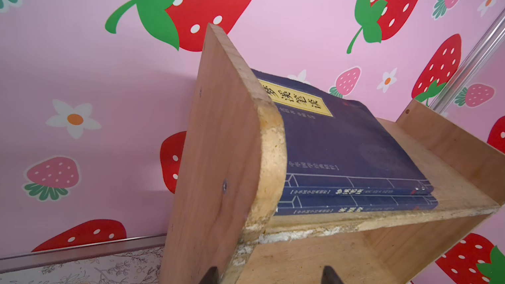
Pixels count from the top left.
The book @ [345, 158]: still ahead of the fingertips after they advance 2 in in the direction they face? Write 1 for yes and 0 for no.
1
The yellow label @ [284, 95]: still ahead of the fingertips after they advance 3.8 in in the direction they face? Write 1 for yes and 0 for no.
1
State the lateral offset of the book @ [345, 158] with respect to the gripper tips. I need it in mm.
Right by 63 mm.
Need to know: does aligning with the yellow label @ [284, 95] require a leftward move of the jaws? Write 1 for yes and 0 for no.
0
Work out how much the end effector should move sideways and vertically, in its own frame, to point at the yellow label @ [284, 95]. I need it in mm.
Right by 15 mm, up by 36 mm.
